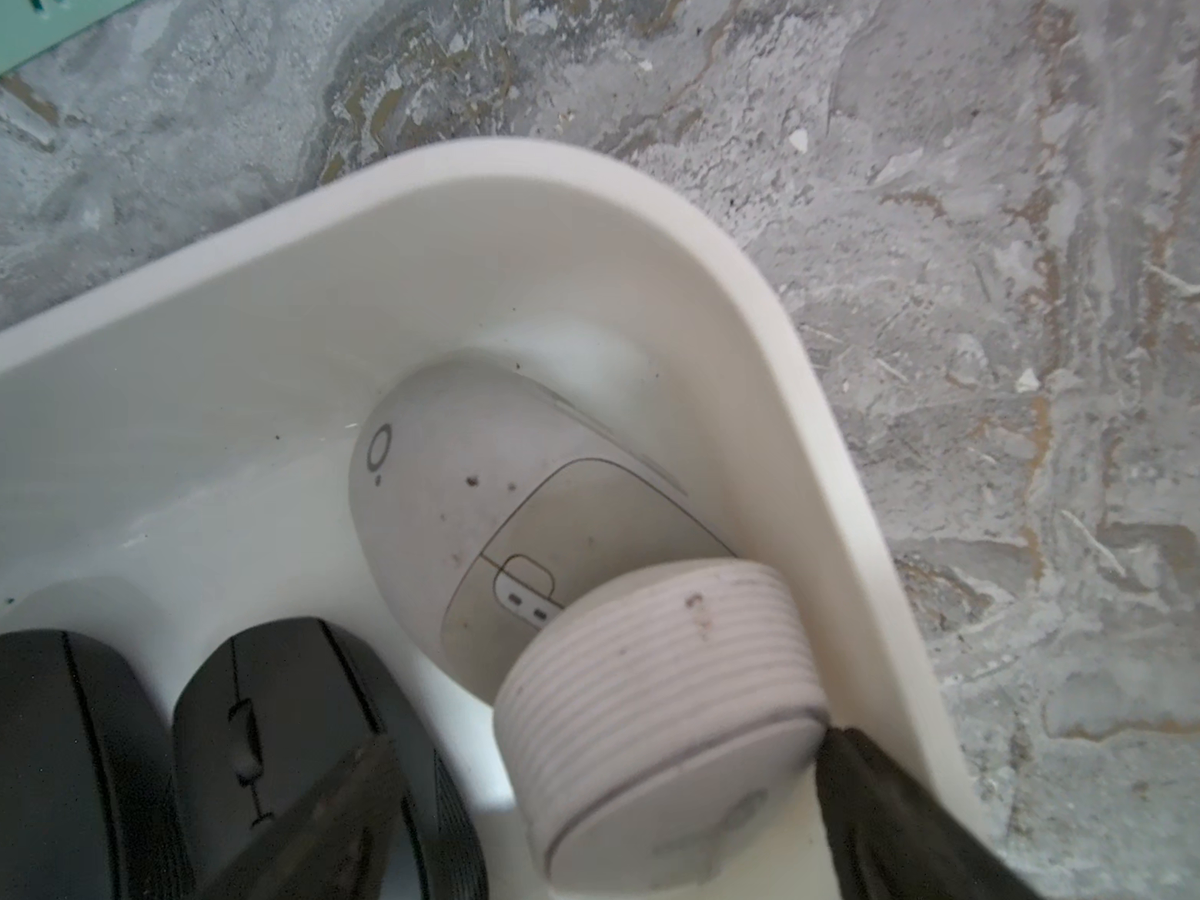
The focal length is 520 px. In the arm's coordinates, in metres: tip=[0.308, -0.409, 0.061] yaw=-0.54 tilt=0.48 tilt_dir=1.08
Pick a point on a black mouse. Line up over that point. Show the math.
Black mouse: at (38, 801)
Going straight down, the gripper lands at: (612, 657)
Error right in the image: about -0.136 m
Error up in the image: about -0.024 m
Image right, in the arm's axes = (cos(yaw), sin(yaw)) = (cos(-0.54), sin(-0.54)) = (0.858, -0.514)
Image up, in the arm's axes = (-sin(yaw), cos(yaw)) = (0.514, 0.858)
Move = error right * image right + error up * image up = -0.136 * (0.858, -0.514) + (-0.024) * (0.514, 0.858) = (-0.129, 0.049) m
Target = tip + move = (0.308, -0.409) + (-0.129, 0.049) = (0.179, -0.360) m
Distance to move = sqrt((-0.129)^2 + 0.049^2) = 0.138 m
Already lined up (within 0.02 m)? 0.138 >= 0.02, so no
